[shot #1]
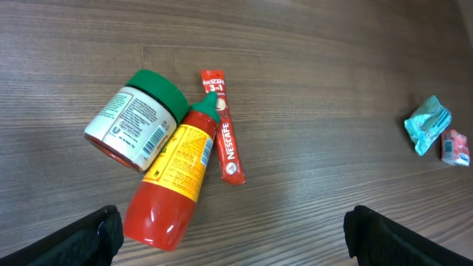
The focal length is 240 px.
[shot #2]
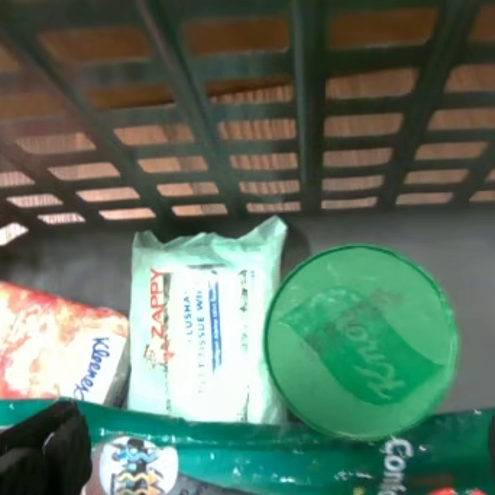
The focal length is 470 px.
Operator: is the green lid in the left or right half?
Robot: right
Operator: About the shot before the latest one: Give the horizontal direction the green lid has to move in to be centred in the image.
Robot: right
